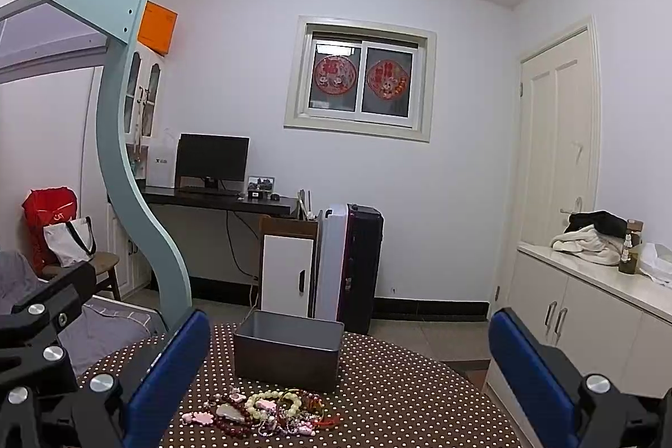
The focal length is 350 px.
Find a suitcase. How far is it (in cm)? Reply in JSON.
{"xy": [350, 231], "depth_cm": 187.0}
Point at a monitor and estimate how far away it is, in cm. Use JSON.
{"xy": [202, 157], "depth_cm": 221.1}
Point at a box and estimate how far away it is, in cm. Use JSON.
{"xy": [284, 350], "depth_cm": 41.7}
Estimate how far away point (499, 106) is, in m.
2.376
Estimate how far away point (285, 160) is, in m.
2.353
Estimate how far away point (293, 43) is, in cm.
227.8
